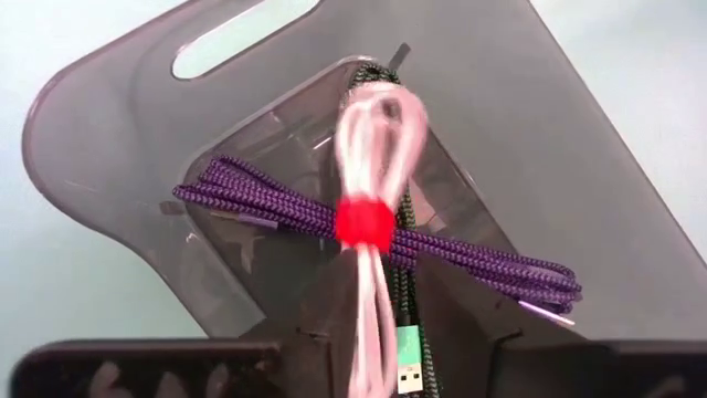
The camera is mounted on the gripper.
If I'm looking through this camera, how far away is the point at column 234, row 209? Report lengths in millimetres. 181 mm.
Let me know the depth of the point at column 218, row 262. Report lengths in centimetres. 18.5 cm.
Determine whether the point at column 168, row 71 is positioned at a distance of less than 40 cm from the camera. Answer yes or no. Yes.
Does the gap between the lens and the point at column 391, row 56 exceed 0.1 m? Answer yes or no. Yes.
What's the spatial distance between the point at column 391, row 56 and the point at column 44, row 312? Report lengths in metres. 0.225 m.
